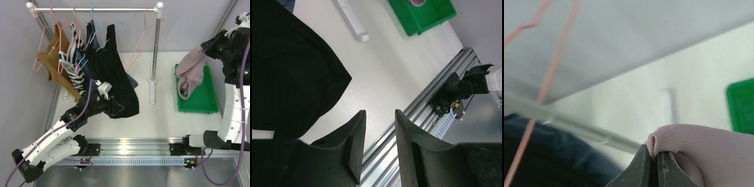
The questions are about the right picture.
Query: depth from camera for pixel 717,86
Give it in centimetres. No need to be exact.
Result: 64cm
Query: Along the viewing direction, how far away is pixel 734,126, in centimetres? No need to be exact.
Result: 52cm
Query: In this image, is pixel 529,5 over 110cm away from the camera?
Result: no
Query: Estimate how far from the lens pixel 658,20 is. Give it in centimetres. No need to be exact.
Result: 66cm
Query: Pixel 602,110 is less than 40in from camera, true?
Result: yes
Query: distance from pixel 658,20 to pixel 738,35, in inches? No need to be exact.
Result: 8in
